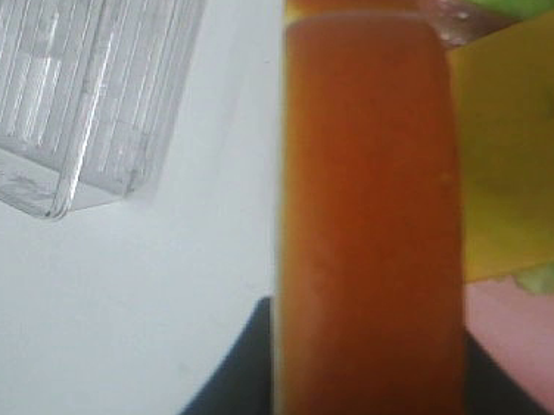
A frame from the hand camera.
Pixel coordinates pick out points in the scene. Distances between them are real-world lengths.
What distance is there between the spot at <195, 228> and the spot at <311, 102>?
=> Straight-line distance, the spot at <195, 228> to the spot at <311, 102>: 28.3 cm.
Which lies at the greater depth: the spot at <308, 49> or the spot at <529, 197>?
=> In this photo, of the spot at <308, 49> and the spot at <529, 197>, the more distant one is the spot at <529, 197>.
Can you tell me which is farther away, the spot at <15, 169> or the spot at <398, 275>?
=> Ranking the spot at <15, 169> and the spot at <398, 275> by depth, the farther comes out as the spot at <15, 169>.
Measure the straight-line distance from the spot at <529, 197> to the spot at <308, 49>.
=> Straight-line distance, the spot at <529, 197> to the spot at <308, 49>: 18.0 cm.
What is the depth value of the spot at <195, 228>?
=> From the viewpoint of this photo, the spot at <195, 228> is 35.5 cm away.
Which one is deeper in the image, the spot at <311, 102> or the spot at <534, 197>?
=> Out of the spot at <534, 197> and the spot at <311, 102>, the one further from the camera is the spot at <534, 197>.
Taking depth into account, what's the distance between the spot at <398, 275> and the spot at <534, 197>?
=> The spot at <398, 275> and the spot at <534, 197> sit about 18.3 cm from each other.
